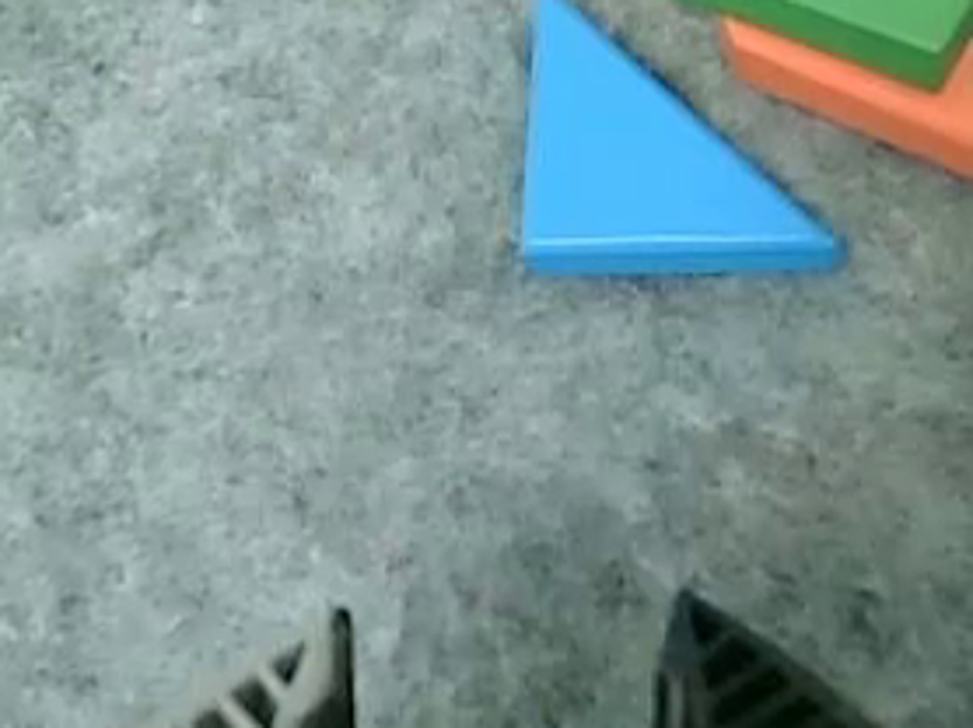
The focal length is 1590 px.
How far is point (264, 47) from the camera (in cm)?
17.9
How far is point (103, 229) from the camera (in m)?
0.172
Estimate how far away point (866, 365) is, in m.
0.156
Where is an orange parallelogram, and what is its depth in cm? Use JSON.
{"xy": [957, 124], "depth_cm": 15.8}
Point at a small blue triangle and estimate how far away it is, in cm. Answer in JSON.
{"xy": [638, 187], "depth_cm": 16.1}
